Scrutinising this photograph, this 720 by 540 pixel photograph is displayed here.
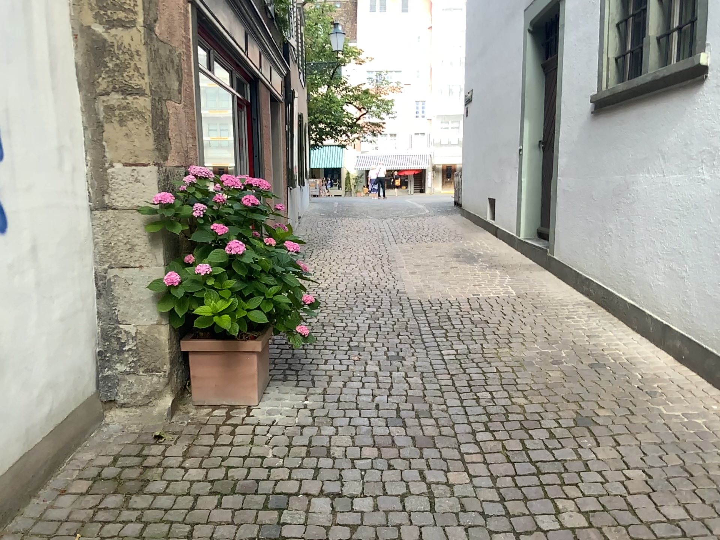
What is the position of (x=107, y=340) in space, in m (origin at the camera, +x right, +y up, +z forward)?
(-1.29, -0.37, 3.13)

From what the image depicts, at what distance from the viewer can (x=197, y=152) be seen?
3.75 metres

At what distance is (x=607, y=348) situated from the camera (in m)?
4.20

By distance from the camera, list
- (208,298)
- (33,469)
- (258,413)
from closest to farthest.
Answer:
(33,469) < (208,298) < (258,413)

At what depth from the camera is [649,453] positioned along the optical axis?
2.80 meters

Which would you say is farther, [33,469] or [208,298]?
[208,298]

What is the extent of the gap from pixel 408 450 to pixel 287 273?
117 centimetres

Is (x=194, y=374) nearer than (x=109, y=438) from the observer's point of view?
No

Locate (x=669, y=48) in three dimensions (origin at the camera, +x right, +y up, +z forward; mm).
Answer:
(2118, 1494, 4023)

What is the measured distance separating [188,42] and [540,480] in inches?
119

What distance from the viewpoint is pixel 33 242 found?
8.19 ft

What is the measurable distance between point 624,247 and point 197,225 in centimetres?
340

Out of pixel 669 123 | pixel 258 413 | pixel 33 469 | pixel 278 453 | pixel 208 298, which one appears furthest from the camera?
pixel 669 123

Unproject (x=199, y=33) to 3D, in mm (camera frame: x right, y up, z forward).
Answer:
(-1127, 1727, 4375)

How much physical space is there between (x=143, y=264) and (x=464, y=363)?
7.13 ft

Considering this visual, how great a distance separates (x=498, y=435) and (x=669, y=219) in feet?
6.86

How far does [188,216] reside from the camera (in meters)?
3.12

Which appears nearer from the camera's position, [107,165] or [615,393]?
[107,165]

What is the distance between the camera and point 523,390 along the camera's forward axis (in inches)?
140

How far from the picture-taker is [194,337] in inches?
135

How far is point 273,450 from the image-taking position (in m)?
2.89

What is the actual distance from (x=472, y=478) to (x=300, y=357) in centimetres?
173

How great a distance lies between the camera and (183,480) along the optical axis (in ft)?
8.59
